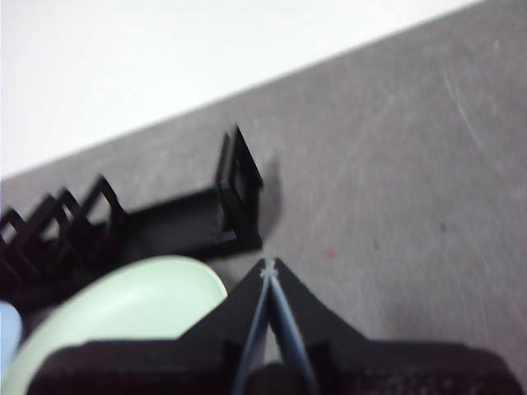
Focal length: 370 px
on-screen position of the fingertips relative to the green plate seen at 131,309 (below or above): above
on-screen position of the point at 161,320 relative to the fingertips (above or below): below
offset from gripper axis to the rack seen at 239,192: left 28 mm, down 49 mm
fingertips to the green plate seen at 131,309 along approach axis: 171 mm
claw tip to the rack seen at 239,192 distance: 213 mm
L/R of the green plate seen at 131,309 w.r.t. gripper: left
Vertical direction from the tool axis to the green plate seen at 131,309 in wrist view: down
